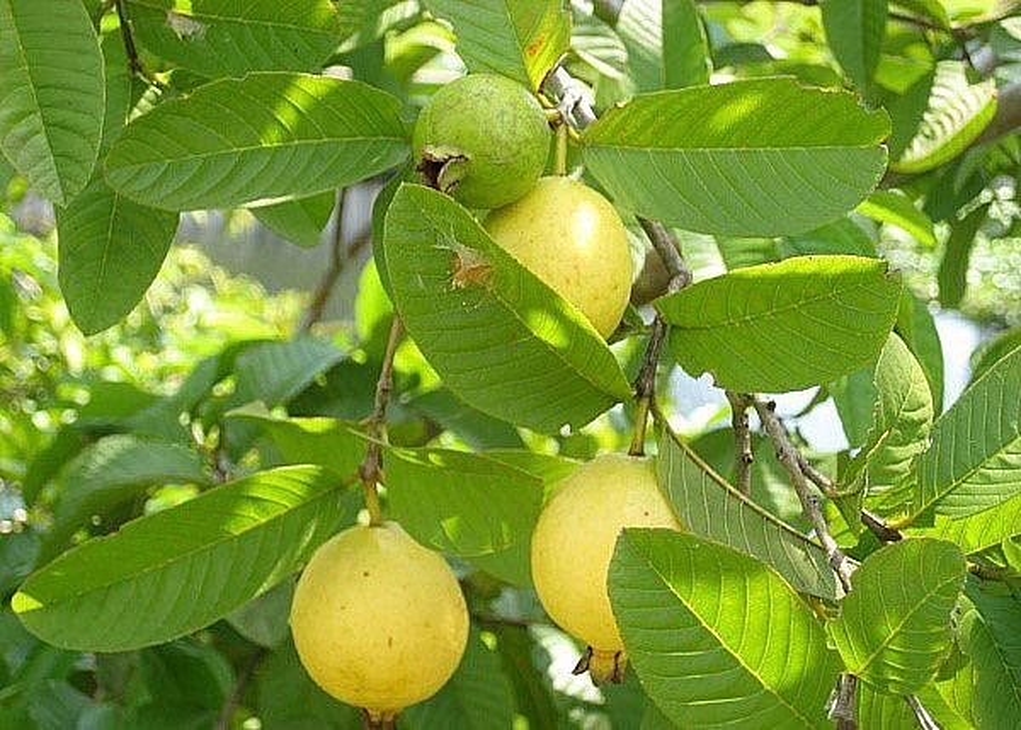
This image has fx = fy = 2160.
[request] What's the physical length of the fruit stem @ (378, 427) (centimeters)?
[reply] ~7.4 cm
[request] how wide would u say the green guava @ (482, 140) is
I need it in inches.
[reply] ~1.7 in
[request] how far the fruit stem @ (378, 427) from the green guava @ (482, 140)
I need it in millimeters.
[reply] ~134 mm
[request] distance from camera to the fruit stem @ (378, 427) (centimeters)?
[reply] ~76.1 cm
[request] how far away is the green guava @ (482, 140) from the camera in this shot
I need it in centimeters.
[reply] ~67.2 cm
